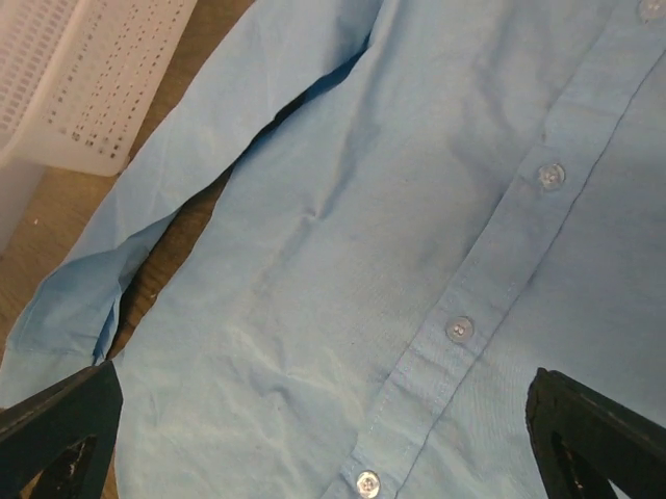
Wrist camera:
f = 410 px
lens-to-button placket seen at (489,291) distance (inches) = 8
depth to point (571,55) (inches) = 8
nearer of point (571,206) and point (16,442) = point (16,442)
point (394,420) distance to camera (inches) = 8
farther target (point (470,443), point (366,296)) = point (366,296)
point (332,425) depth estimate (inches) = 9
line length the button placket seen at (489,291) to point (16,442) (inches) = 7
